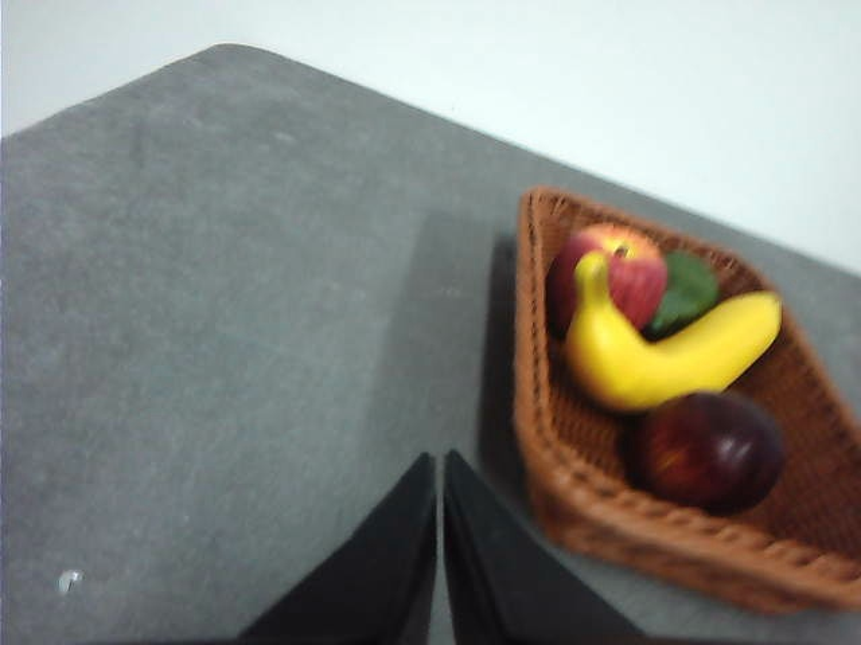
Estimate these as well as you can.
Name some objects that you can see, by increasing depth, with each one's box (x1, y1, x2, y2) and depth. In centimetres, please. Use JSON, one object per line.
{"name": "brown wicker basket", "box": [515, 187, 861, 613], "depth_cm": 22.6}
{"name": "dark purple fruit", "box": [626, 392, 784, 513], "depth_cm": 27.3}
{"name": "yellow banana", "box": [565, 251, 782, 413], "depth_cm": 30.9}
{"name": "red apple", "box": [546, 223, 667, 339], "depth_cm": 35.6}
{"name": "green fruit", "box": [643, 251, 718, 340], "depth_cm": 39.9}

